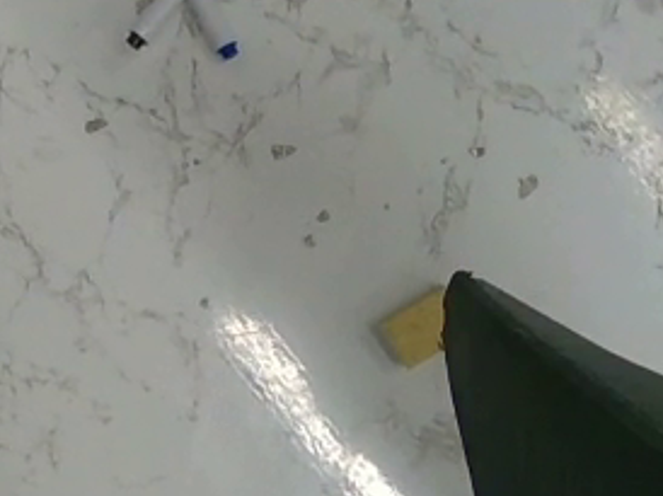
The tiny tan block near [412, 323] — depth?
(a) 9.2 cm
(b) 40.7 cm
(c) 15.1 cm
(d) 24.8 cm
(b)
how far away is pixel [170, 494] from the camera in this shot
(a) 42.3 cm
(b) 19.8 cm
(c) 9.2 cm
(a)
Find the distance between pixel [90, 465] and the camera.
(a) 42.3 cm
(b) 21.9 cm
(c) 158.1 cm
(d) 81.8 cm
(a)
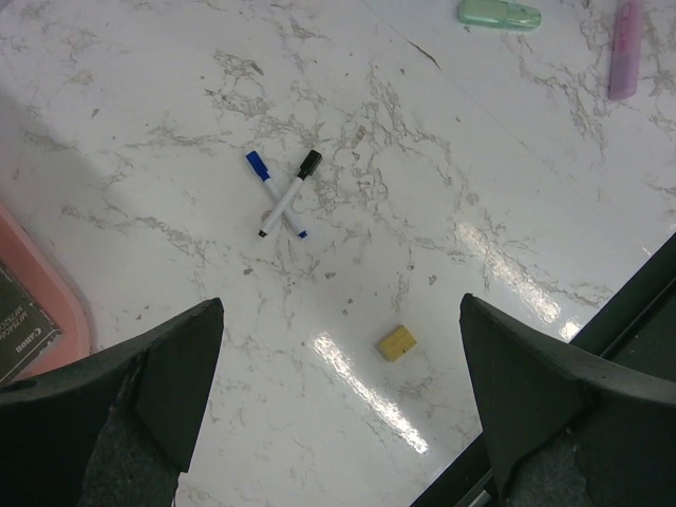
The tan block near [397, 342] — depth?
(a) 40.7 cm
(b) 21.3 cm
(a)
how far away is pixel [508, 39] from the camera in this shot
(a) 43.8 cm
(b) 24.0 cm
(a)
Find the distance between pixel [362, 33] and the camera.
(a) 44.7 cm
(b) 26.5 cm
(a)
